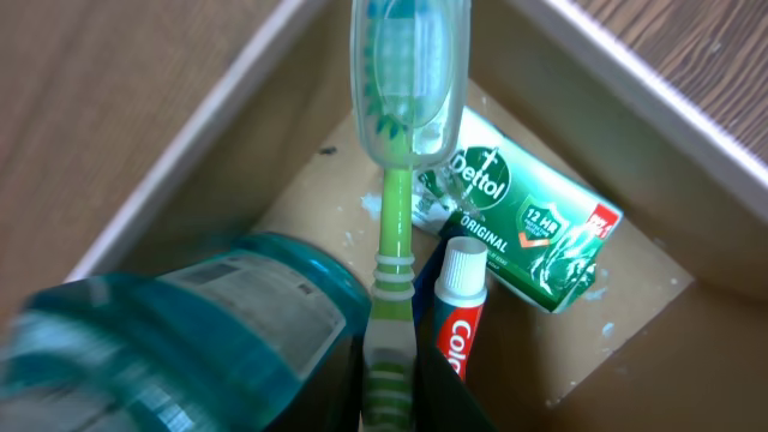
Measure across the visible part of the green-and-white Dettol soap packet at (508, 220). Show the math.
Physical size ≈ 4.5 cm
Endpoints: (488, 250), (545, 165)
Size in the image = √((545 - 488)² + (250 - 165)²) = 102 px
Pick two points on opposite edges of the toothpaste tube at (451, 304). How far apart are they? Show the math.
Physical size ≈ 2.0 cm
Endpoints: (436, 300), (480, 312)
Size in the image = √((480 - 436)² + (312 - 300)²) = 46 px
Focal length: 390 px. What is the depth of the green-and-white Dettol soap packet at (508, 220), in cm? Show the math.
Depth = focal length · physical size / size in the image = 390 · 4.5 / 102 = 17.2 cm
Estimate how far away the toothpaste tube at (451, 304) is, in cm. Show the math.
Depth = focal length · physical size / size in the image = 390 · 2.0 / 46 = 17.0 cm
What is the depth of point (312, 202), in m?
0.216
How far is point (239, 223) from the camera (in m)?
0.195
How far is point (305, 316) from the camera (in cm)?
14.6
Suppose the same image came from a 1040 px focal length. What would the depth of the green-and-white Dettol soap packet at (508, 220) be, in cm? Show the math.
Depth = focal length · physical size / size in the image = 1040 · 4.5 / 102 = 45.9 cm
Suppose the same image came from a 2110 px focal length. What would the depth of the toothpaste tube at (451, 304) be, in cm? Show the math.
Depth = focal length · physical size / size in the image = 2110 · 2.0 / 46 = 91.7 cm
